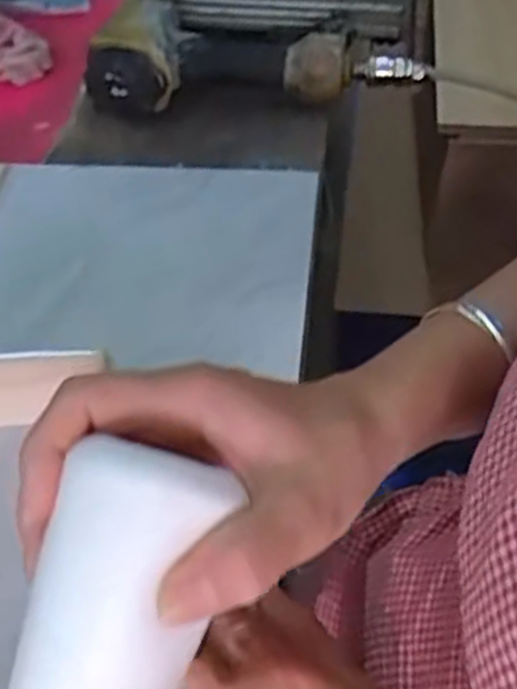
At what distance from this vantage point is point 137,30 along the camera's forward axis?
0.604 metres

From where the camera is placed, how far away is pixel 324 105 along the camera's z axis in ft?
2.014

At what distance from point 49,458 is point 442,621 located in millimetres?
195

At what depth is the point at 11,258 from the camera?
54.7cm

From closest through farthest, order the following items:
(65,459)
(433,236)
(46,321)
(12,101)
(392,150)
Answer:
(65,459) → (46,321) → (12,101) → (433,236) → (392,150)

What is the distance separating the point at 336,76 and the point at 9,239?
0.873 ft

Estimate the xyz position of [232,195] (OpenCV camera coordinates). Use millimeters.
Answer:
(-19, -107, 578)

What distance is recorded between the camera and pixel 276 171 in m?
0.584

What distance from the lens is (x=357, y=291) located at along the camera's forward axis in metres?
1.043

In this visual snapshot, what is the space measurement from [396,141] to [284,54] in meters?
0.358

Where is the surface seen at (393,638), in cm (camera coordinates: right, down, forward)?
(6.3, 13.6, 39.2)

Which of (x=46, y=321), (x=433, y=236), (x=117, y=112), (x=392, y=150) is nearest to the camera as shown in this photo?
(x=46, y=321)

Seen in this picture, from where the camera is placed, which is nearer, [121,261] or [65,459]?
[65,459]

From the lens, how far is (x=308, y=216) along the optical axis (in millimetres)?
548

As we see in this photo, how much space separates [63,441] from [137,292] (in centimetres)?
26.0

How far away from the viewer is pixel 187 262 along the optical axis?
54.2 centimetres

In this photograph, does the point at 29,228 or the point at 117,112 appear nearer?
the point at 29,228

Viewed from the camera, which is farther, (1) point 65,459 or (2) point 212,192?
(2) point 212,192

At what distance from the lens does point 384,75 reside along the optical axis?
2.024 ft

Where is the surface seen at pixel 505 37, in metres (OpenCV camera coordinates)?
(0.277, -0.346, 0.903)

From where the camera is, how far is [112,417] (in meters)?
0.281

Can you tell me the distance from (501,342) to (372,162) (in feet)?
2.033

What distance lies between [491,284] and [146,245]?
25.3 cm
